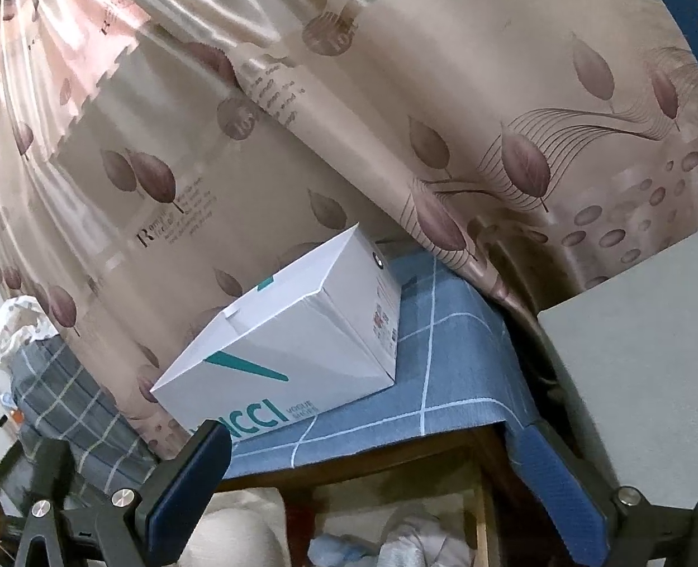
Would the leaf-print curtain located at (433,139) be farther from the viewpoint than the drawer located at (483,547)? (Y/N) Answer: Y
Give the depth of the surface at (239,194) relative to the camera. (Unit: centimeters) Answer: Estimated at 61.3 centimeters.
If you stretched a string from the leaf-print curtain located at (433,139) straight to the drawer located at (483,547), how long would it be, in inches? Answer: About 20.7 inches apart.
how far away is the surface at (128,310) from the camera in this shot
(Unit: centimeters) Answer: Estimated at 72.6 centimeters.
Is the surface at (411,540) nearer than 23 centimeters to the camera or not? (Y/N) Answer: N
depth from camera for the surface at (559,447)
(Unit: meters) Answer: 0.074 meters or so.
